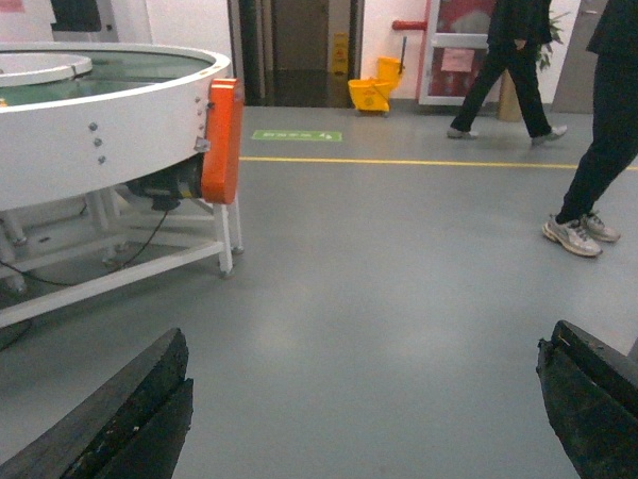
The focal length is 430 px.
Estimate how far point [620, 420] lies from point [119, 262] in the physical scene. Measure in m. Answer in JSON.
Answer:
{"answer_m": 2.033}
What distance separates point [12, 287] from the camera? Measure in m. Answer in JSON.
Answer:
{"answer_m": 1.667}
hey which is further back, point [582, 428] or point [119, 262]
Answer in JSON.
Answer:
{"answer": "point [119, 262]"}
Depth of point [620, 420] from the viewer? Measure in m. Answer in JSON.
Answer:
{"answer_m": 0.072}
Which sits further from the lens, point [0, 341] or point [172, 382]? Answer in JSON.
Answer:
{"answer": "point [0, 341]"}
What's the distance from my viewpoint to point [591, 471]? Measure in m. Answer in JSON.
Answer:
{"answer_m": 0.083}
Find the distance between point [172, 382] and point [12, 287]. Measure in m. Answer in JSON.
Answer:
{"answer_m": 1.955}
